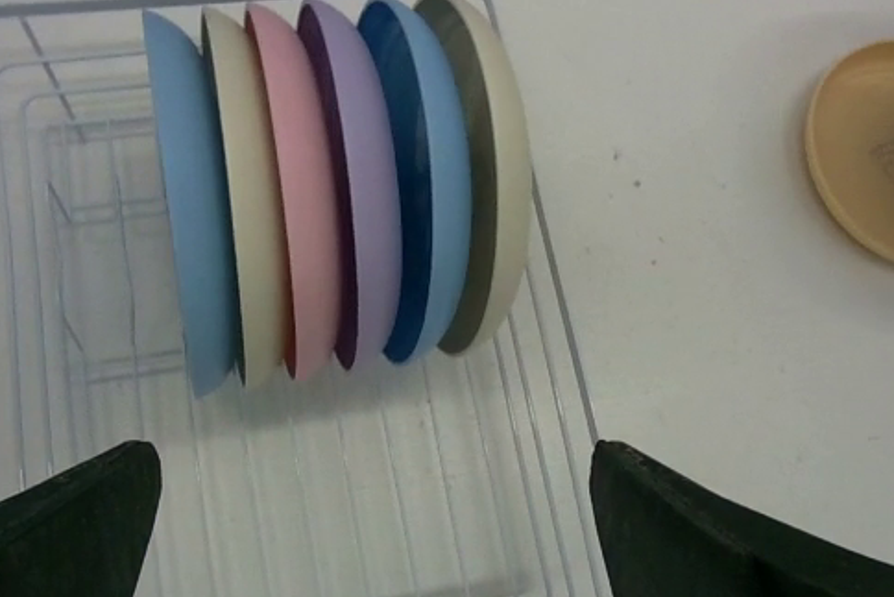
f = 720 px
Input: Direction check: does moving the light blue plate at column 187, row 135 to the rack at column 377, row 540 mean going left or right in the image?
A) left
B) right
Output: B) right
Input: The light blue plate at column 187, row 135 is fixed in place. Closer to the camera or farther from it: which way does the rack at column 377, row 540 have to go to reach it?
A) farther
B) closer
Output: B) closer
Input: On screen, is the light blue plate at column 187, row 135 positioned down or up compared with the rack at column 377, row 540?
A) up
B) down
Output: A) up
